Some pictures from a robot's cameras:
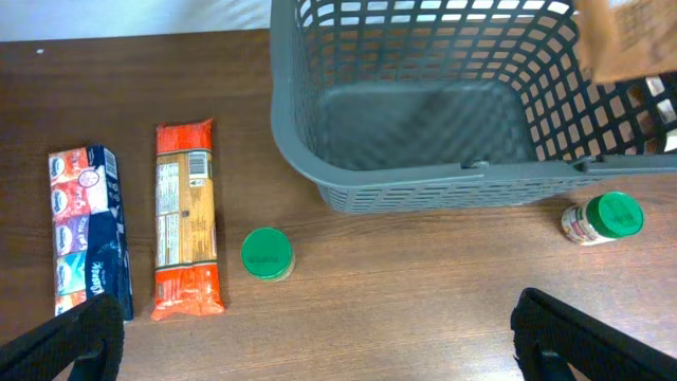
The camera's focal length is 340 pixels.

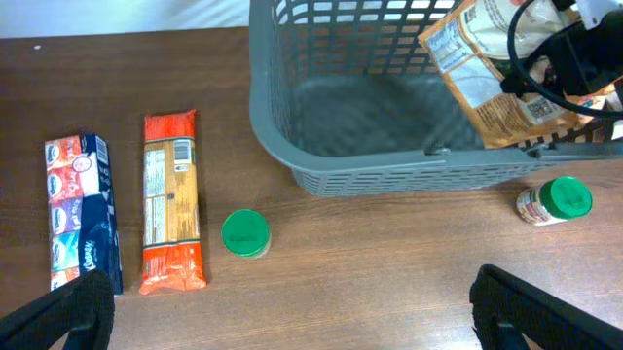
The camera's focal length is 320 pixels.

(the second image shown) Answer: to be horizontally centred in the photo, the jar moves left.
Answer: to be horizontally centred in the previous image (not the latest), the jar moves left.
